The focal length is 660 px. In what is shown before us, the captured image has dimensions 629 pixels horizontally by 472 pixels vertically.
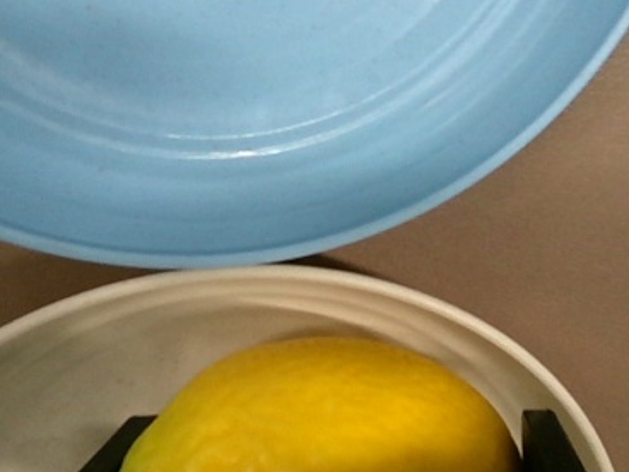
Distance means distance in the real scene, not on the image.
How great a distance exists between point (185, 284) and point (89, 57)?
50 mm

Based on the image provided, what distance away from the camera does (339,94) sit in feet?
0.459

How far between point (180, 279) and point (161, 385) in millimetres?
37

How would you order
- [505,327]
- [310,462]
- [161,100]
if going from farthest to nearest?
[505,327], [161,100], [310,462]

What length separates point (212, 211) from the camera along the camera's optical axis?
135mm

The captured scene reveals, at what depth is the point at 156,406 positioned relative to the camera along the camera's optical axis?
163 mm

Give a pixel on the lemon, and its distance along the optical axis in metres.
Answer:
[329, 464], 0.118 metres

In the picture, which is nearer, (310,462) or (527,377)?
(310,462)

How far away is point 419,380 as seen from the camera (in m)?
0.133

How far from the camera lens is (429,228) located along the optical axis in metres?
0.156

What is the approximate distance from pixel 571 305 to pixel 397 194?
0.216ft

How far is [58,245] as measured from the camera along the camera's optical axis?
0.125 metres

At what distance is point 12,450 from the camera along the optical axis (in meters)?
0.162

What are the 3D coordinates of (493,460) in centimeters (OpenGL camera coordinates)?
(3.5, -4.4, -12.9)

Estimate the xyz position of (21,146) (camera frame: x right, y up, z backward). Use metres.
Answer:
(-0.057, 0.018, -0.135)

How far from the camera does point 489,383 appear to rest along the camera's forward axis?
16.0 cm

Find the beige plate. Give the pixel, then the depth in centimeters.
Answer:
[43, 370], 15.2 centimeters

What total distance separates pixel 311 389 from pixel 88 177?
0.200 feet

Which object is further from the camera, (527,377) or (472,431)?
(527,377)
